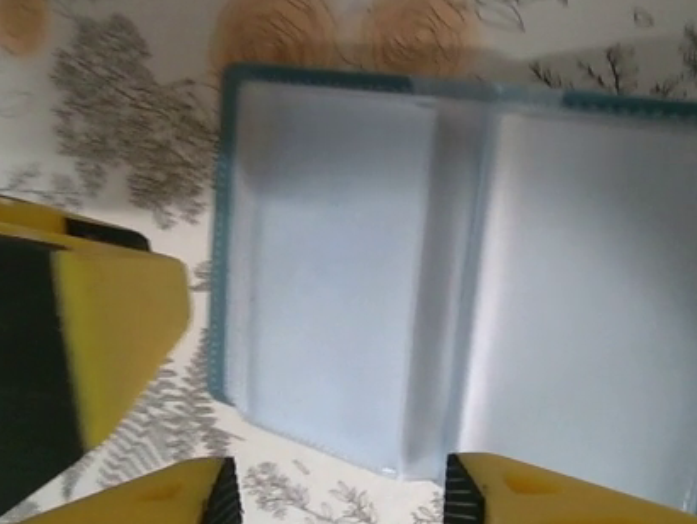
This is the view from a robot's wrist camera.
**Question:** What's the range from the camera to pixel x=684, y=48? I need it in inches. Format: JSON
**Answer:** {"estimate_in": 5}

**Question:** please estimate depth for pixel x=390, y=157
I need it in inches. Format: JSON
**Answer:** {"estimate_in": 6}

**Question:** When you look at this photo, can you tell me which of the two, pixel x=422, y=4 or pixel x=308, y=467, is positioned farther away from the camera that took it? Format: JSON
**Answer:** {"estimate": "pixel x=308, y=467"}

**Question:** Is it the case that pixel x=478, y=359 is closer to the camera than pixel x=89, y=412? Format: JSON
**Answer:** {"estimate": false}

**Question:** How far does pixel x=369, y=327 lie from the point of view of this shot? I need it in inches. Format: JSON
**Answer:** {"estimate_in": 7}

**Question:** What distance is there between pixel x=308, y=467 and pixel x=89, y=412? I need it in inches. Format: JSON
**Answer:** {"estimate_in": 4}

